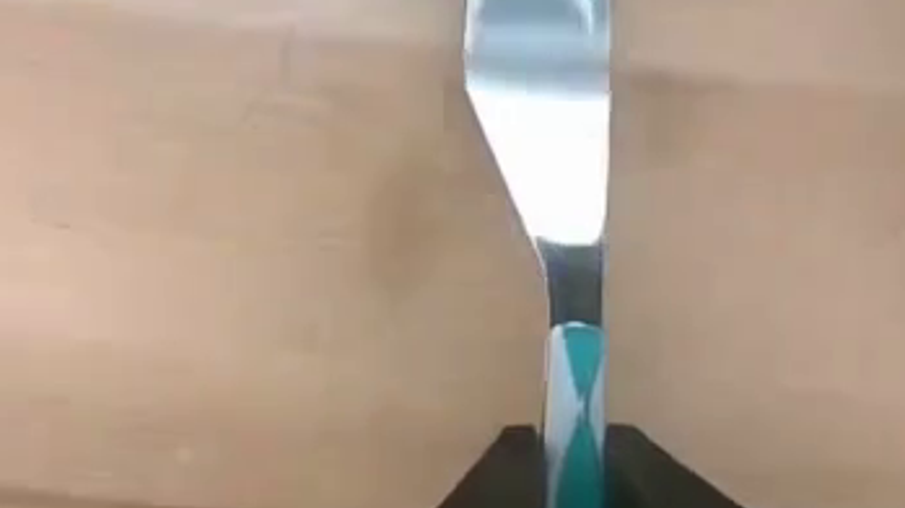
### The knife located at (548,128): how far above or below the gripper axis, as the wrist camera sees it?
Should be 3.9 cm up.

### how far forward must the claw go to be level with the knife located at (548,128)
2.2 cm along the approach axis.

